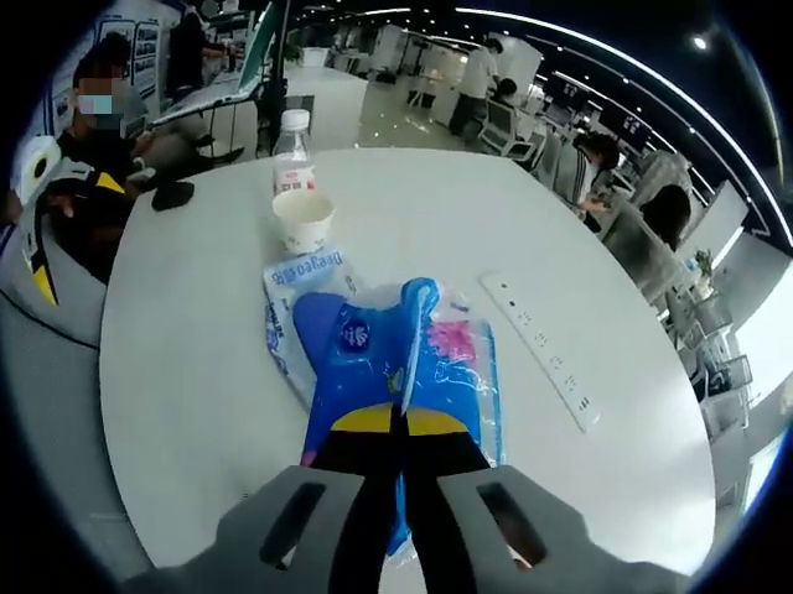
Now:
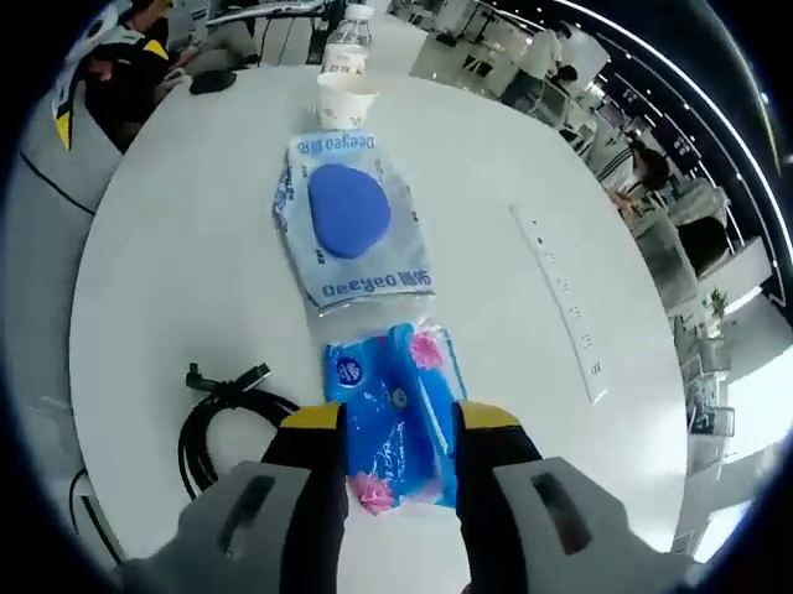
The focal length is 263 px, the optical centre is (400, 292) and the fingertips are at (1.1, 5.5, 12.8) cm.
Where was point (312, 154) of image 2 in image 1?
[288, 283]
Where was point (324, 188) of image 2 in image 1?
[307, 322]
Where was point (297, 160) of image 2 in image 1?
[276, 293]
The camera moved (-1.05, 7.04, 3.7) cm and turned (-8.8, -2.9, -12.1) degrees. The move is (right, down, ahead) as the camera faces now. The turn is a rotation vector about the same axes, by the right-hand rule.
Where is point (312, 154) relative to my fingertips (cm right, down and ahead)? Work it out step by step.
Match in image 1: (288, 283)
Lens distortion: too large to triangulate
Estimated depth ~ 24.5 cm
Right of the camera ~ -9.5 cm
Down from the camera ~ -15.0 cm
From the fingertips = (right, down, depth) - fingertips = (-9.5, -15.0, 24.5) - (1.1, 5.5, 12.8) = (-10.6, -20.5, 11.7) cm
Between the fingers? no
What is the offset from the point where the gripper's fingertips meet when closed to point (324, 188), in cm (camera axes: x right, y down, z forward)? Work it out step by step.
Match in image 1: (307, 322)
Lens distortion: too large to triangulate
Estimated depth ~ 22.7 cm
Right of the camera ~ -7.2 cm
Down from the camera ~ -9.8 cm
From the fingertips = (right, down, depth) - fingertips = (-7.2, -9.8, 22.7) - (1.1, 5.5, 12.8) = (-8.3, -15.3, 9.9) cm
Between the fingers? no
